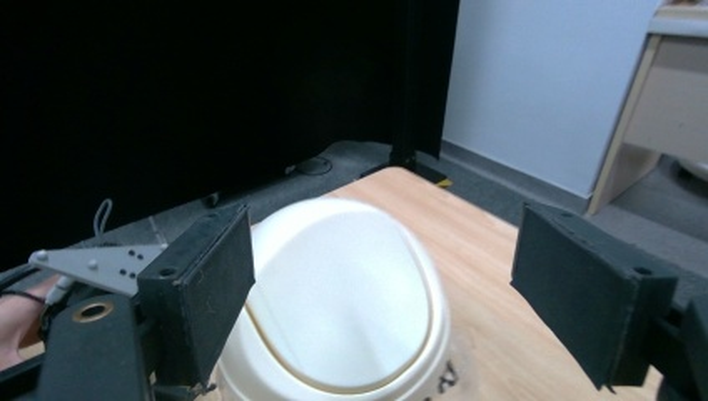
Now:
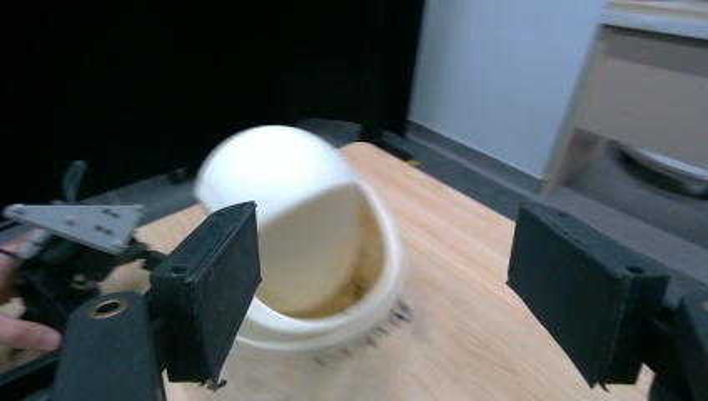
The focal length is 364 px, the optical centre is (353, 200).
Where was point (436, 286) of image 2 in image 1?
[482, 329]
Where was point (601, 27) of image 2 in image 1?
[648, 36]
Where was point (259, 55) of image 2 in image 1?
[290, 82]
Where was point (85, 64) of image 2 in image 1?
[128, 97]
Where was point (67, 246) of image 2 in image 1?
[91, 291]
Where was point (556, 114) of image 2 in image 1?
[600, 129]
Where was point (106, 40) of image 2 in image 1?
[146, 75]
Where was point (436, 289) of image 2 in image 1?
[483, 333]
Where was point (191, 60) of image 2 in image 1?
[225, 90]
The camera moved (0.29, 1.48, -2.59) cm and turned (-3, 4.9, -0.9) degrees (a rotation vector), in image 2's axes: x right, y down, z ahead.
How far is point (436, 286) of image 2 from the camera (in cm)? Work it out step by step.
Match in image 1: (482, 329)
Lens distortion: small
Corrected for the turn = (482, 329) rotated by (3, -4.9, 0.9) degrees = (444, 307)
Parallax in y = 307 - 286 = 21 px
Pixels from centre = 307 - 200 = 107 px
Depth = (focal length × move down - pixels from centre × move ahead) / parallax = (364 × 1.48 - 107 × (-2.59)) / 21 = (538.72 - (-277.13)) / 21 = 815.85 / 21 = 38.9 cm
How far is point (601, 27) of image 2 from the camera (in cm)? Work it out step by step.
Match in image 1: (648, 36)
Lens distortion: small
Corrected for the turn = (648, 36) rotated by (3, -4.9, 0.9) degrees = (608, 28)
Parallax in x = 608 - 601 = 7 px, too small to triangulate
Depth by eye ≈ 114.4 cm
